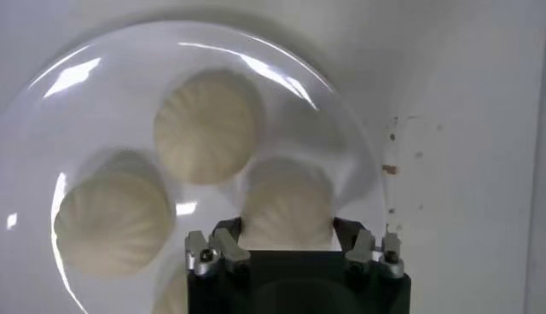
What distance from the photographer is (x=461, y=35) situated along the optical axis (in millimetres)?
263

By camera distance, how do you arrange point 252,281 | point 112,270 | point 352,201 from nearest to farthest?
point 252,281 < point 112,270 < point 352,201

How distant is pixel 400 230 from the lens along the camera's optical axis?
26.1cm

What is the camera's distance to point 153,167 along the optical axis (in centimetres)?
23.3

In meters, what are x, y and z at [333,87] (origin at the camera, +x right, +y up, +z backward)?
(0.052, 0.065, -0.253)

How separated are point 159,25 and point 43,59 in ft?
0.341

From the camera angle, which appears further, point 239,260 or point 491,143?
point 491,143

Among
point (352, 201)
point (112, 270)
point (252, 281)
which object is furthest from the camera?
point (352, 201)

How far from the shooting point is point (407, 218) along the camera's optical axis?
0.261 meters

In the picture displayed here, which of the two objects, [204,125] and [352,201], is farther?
[352,201]

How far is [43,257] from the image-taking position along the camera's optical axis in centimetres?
22.3

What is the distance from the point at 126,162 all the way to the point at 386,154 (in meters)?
0.224

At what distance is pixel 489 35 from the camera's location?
26.5 cm

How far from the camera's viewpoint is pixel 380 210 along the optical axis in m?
0.247

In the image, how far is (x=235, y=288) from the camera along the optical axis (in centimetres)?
13.5

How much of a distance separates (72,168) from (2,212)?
0.055 m

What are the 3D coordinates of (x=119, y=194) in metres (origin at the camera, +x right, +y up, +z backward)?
(-0.116, -0.025, -0.208)

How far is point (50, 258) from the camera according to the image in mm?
225

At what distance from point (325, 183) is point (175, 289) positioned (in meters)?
0.154

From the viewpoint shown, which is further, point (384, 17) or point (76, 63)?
point (384, 17)

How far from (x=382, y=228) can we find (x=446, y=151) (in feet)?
0.315

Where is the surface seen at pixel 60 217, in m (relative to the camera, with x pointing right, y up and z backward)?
(-0.152, -0.040, -0.197)

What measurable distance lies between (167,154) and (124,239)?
67 mm
